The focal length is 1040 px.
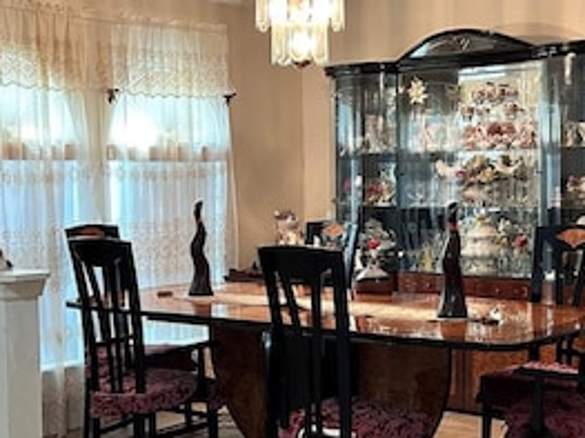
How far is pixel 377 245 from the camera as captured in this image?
531 centimetres

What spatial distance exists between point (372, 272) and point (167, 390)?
1.15m

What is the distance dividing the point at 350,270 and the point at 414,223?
81cm

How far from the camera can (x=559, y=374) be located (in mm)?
3951

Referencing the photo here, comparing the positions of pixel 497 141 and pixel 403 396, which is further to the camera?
pixel 497 141

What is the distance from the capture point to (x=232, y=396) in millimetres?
4557

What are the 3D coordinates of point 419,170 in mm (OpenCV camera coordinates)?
(738, -284, 6042)

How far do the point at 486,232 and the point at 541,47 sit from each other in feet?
3.44

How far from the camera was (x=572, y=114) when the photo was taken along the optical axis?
213 inches

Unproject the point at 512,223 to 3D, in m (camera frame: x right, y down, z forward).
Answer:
(1.21, 0.03, 5.70)

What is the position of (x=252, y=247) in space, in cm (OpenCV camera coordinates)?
(-25, 18, 652)

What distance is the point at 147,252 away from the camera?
5.77 metres

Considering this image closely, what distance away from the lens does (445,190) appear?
5.95 metres

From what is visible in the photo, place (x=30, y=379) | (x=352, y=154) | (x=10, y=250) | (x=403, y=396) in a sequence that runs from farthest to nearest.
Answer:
(x=352, y=154), (x=10, y=250), (x=403, y=396), (x=30, y=379)

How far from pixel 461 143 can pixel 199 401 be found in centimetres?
232

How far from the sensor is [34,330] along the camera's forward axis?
3.12m

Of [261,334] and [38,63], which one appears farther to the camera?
[38,63]

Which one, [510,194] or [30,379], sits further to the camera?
[510,194]

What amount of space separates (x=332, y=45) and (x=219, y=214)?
1413 mm

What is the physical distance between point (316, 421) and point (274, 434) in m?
0.77

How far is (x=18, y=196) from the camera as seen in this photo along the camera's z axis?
510 centimetres

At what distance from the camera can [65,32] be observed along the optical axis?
5.31 m

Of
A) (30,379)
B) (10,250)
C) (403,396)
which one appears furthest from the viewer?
(10,250)
